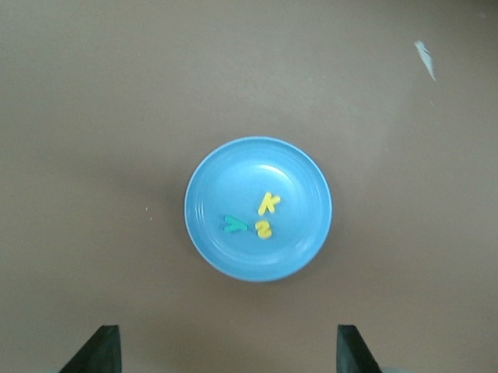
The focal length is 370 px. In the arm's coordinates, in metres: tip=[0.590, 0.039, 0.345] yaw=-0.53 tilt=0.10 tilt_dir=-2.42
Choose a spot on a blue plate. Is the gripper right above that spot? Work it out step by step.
Blue plate: at (222, 246)
Going straight down, the gripper lands at: (253, 193)
Offset right in the picture ≈ -0.045 m
Offset up in the picture ≈ -0.074 m
Picture right, in the arm's axes = (cos(yaw), sin(yaw)) = (cos(-0.53), sin(-0.53)) = (0.863, -0.506)
Picture up, in the arm's axes = (-sin(yaw), cos(yaw)) = (0.506, 0.863)
Move = offset right × picture right + offset up × picture up = -0.045 × (0.863, -0.506) + (-0.074) × (0.506, 0.863) = (-0.076, -0.041) m
Target = tip + move = (0.590, 0.039) + (-0.076, -0.041) = (0.514, -0.002) m
Distance to move = √((-0.076)² + (-0.041)²) = 0.086 m
Lined up (within 0.02 m)? 0.086 ≥ 0.02, so no
